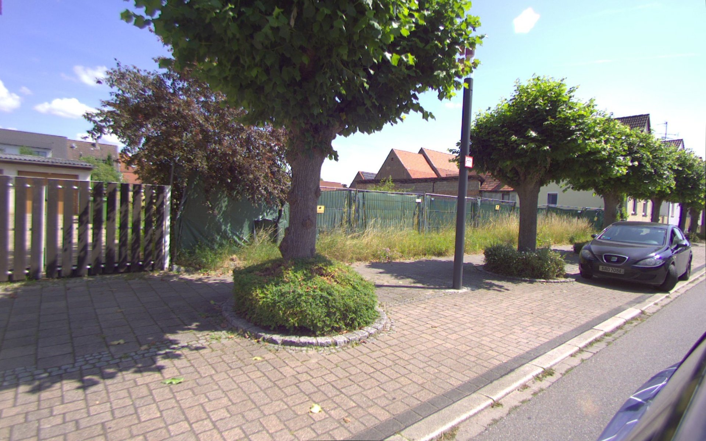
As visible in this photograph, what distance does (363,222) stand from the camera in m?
11.9

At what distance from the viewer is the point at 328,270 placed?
311 inches

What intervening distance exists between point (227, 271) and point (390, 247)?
16.5 feet

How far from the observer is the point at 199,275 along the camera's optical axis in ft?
21.6

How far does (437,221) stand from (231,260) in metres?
9.08

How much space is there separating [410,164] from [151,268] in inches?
2000

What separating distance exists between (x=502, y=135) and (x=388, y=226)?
201 inches

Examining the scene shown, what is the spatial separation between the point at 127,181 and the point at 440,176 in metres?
35.5

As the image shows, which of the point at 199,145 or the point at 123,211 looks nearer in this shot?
the point at 123,211

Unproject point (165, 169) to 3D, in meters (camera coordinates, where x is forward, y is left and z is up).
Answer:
(7.26, 3.63, 0.89)

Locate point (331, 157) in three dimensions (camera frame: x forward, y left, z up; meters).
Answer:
(5.19, 0.23, 0.81)

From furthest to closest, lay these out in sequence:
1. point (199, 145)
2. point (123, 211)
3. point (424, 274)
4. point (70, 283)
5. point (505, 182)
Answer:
1. point (505, 182)
2. point (424, 274)
3. point (199, 145)
4. point (123, 211)
5. point (70, 283)

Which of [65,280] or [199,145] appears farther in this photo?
[199,145]

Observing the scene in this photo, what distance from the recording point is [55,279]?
574 cm

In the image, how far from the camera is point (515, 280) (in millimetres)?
8066

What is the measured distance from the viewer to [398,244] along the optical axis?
10649 millimetres

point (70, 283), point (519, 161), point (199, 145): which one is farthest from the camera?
point (519, 161)

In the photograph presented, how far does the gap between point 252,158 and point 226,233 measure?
191cm

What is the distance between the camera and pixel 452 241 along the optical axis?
12.0 m

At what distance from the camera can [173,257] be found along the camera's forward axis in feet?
24.0

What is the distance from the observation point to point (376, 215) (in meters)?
12.2

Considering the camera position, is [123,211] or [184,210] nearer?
[123,211]

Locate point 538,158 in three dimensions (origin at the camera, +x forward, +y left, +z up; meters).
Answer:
(8.37, -4.35, 1.28)
